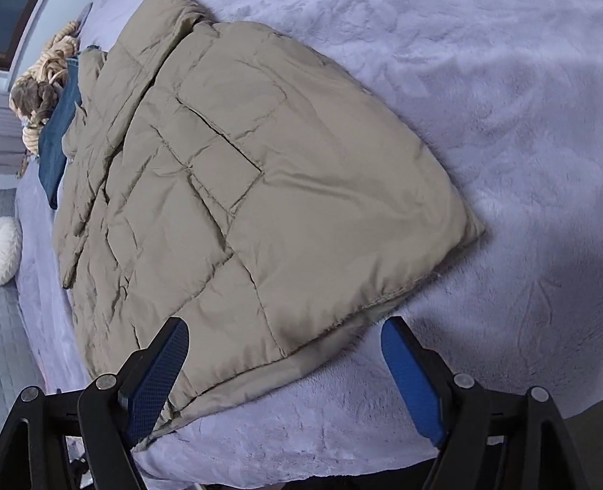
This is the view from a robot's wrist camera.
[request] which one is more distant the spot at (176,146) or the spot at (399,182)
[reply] spot at (176,146)
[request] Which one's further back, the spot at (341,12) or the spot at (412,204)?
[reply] spot at (341,12)
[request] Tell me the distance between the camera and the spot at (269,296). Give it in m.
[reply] 0.161
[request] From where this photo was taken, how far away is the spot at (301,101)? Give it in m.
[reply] 0.152
